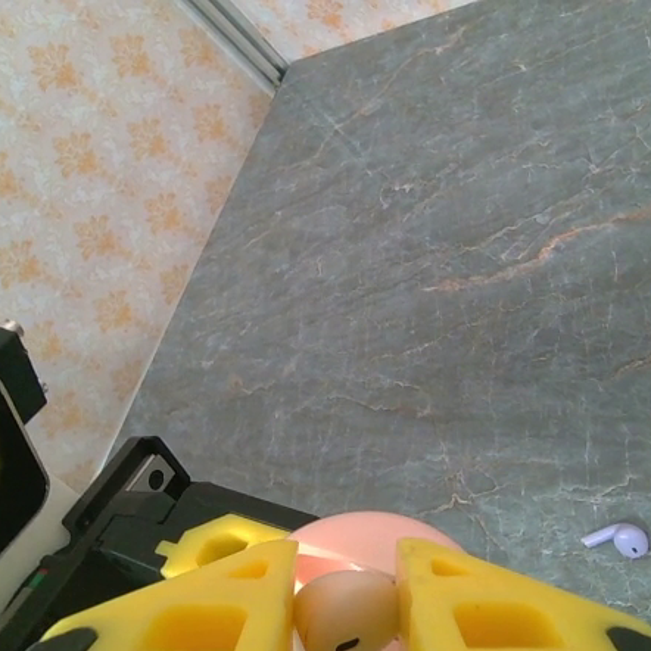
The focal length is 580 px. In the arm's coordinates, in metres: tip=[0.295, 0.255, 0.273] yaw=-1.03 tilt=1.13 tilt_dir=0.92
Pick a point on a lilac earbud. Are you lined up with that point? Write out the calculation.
Lilac earbud: at (619, 539)
Where the gripper would land if lowered vertically: (351, 565)
Error right in the picture ≈ -0.019 m, ignoring height (the point only appears right of the landing spot because of the viewpoint)
Error up in the picture ≈ 0.051 m
Picture right, in the arm's axes = (cos(yaw), sin(yaw)) = (cos(-1.03), sin(-1.03)) = (0.515, -0.857)
Picture up, in the arm's axes = (-sin(yaw), cos(yaw)) = (0.857, 0.515)
Move = error right · picture right + error up · picture up = -0.019 · (0.515, -0.857) + 0.051 · (0.857, 0.515) = (0.034, 0.043) m
Goal = tip + move = (0.295, 0.255) + (0.034, 0.043) = (0.329, 0.298) m
Distance to move = √(0.034² + 0.043²) = 0.055 m
Lined up (within 0.02 m)? 0.055 ≥ 0.02, so no
